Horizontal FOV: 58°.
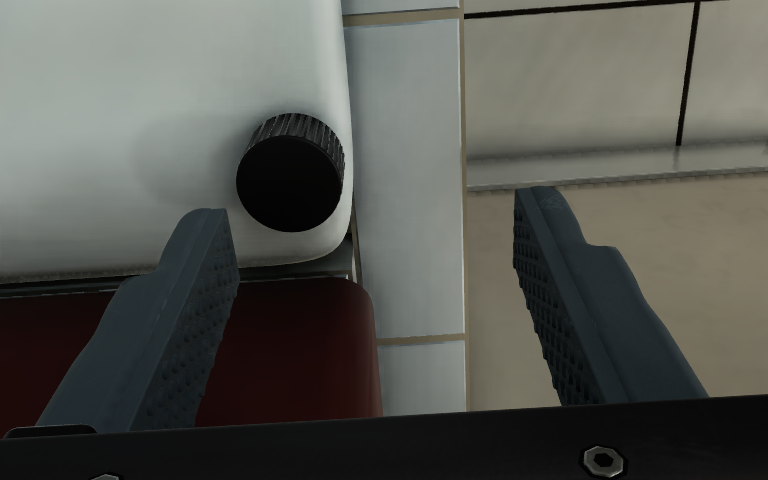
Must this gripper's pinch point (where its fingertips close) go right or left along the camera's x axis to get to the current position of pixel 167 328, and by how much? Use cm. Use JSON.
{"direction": "left", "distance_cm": 3.4}

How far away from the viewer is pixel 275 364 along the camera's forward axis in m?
0.24

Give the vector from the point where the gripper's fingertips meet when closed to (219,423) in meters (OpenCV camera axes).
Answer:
(-0.048, 0.058, 0.053)

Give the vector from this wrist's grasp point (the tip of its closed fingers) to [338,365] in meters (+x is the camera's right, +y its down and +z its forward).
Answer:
(-0.013, 0.044, 0.076)

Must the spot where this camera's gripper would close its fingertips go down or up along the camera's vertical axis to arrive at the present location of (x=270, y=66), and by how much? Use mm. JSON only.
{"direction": "up", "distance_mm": 62}

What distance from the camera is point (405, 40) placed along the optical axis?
0.27 meters

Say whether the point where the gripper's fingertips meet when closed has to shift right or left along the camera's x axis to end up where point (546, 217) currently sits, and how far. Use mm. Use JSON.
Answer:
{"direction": "right", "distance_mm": 36}

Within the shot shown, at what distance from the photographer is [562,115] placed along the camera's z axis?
85.9cm

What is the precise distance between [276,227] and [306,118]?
0.04 m

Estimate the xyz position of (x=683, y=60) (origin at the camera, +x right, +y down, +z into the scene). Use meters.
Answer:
(0.356, -0.213, 0.829)

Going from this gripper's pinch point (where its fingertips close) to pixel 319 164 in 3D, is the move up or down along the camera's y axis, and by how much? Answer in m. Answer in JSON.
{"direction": "up", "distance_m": 0.025}

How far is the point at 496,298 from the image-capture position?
24.36 inches

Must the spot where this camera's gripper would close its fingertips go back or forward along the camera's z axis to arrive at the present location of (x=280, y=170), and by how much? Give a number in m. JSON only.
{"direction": "forward", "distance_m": 0.082}

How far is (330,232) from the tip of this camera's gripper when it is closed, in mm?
126

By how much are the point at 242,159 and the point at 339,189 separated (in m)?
0.04

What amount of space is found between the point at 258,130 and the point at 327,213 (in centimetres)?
4.1

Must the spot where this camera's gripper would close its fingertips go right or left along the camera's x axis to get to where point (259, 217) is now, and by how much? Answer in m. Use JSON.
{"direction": "left", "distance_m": 0.043}

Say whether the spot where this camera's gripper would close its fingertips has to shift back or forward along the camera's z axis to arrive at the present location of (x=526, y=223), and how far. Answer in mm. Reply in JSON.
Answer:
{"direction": "back", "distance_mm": 18}

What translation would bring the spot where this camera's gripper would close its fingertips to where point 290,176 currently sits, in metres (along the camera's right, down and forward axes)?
(-0.030, -0.021, 0.083)

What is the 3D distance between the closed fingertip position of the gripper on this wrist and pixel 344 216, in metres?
0.12
